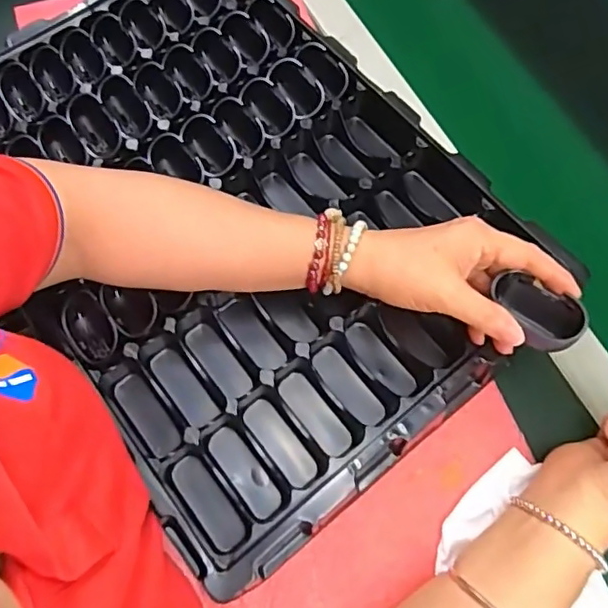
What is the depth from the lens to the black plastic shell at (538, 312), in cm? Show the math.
Edge pixels: (489, 286), (583, 335)
True size across the view ≈ 6.7 cm
Apparent size = sqrt((583 - 489)^2 + (335 - 286)^2) = 106 px
Focal length ≈ 590 px
Depth = focal length * true size / apparent size = 590 * 6.7 / 106 = 37.3 cm
